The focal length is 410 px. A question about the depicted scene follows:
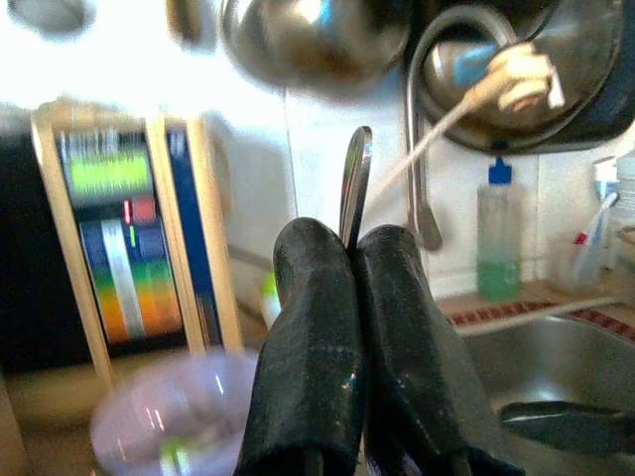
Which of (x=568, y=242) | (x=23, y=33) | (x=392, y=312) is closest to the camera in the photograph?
(x=392, y=312)

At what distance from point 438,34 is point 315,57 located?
16.7 cm

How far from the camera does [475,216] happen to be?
1.988ft

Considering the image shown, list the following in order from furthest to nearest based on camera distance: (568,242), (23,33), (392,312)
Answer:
(568,242), (23,33), (392,312)

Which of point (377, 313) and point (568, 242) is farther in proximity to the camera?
point (568, 242)

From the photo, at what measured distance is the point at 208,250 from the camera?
369 millimetres

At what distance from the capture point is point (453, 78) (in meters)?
0.49

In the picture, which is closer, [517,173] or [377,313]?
[377,313]

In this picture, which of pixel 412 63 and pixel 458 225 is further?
pixel 458 225

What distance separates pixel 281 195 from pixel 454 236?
27.0 cm

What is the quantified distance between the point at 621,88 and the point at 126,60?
62.5cm

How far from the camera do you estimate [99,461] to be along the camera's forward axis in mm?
262

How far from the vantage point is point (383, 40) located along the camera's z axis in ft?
1.44

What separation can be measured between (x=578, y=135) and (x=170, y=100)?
55.1cm

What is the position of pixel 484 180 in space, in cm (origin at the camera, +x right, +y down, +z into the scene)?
(24.8, -8.5, 59.8)

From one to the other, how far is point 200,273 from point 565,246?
0.51m

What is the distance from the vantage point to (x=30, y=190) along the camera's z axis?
325 millimetres

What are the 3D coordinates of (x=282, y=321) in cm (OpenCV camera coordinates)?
(-0.6, 1.4, 6.6)

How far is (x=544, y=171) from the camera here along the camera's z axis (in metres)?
0.61

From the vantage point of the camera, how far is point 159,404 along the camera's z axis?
341mm

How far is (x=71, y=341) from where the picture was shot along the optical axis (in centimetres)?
35.4

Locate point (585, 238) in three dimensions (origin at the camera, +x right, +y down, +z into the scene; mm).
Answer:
(372, 1, 556)

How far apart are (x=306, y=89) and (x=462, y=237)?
12.45 inches
